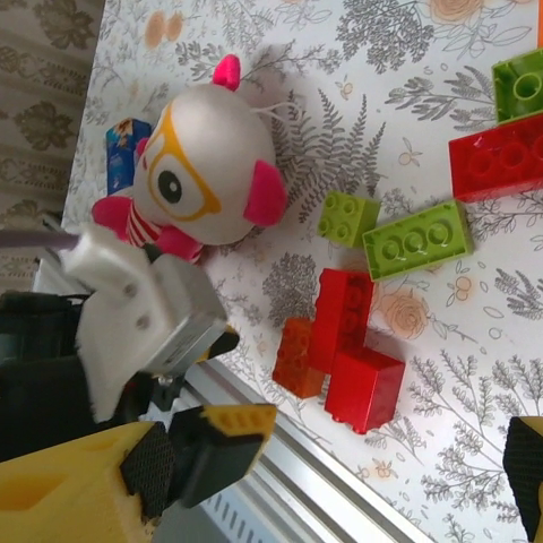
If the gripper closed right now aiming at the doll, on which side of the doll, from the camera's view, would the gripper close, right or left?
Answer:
right
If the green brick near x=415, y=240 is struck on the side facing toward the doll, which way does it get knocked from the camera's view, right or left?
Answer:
right
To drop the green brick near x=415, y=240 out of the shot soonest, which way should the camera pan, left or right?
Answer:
left
